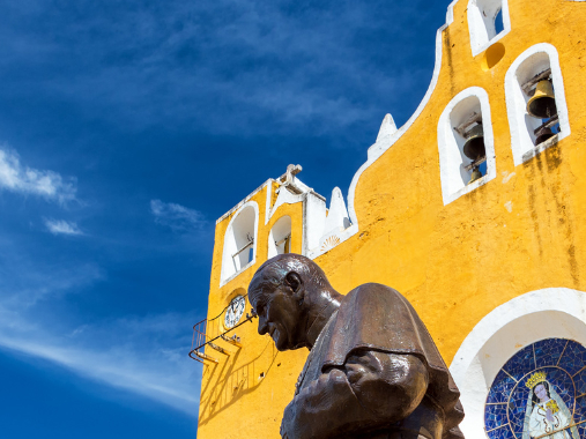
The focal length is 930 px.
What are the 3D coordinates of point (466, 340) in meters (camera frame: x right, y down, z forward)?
(1.76, 1.24, 9.58)

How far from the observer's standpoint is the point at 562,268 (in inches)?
361

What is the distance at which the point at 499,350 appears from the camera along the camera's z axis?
9.50m

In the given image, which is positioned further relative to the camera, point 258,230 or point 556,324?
point 258,230

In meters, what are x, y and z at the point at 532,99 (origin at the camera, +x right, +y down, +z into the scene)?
(2.65, -1.32, 10.67)

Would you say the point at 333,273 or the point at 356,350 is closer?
the point at 356,350

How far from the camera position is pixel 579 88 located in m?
10.1

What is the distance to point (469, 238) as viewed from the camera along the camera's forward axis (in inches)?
401

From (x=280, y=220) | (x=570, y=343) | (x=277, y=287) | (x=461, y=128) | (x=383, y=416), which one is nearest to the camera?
(x=383, y=416)

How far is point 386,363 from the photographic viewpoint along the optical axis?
9.52ft

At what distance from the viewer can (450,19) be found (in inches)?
482

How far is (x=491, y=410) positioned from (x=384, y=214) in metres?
3.01

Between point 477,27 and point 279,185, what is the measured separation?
12.5ft

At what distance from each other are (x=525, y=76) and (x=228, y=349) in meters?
5.25

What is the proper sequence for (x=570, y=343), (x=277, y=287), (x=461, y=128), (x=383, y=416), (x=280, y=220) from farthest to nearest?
(x=280, y=220) → (x=461, y=128) → (x=570, y=343) → (x=277, y=287) → (x=383, y=416)

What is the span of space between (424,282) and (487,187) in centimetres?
123

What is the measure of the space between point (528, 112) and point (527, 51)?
75cm

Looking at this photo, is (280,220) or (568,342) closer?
(568,342)

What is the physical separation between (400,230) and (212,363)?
11.7 ft

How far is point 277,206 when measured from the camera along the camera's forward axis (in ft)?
45.3

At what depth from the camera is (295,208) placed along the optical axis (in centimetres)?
1343

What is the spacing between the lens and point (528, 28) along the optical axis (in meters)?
11.1

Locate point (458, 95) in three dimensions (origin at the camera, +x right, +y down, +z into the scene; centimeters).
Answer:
(197, -148, 1146)
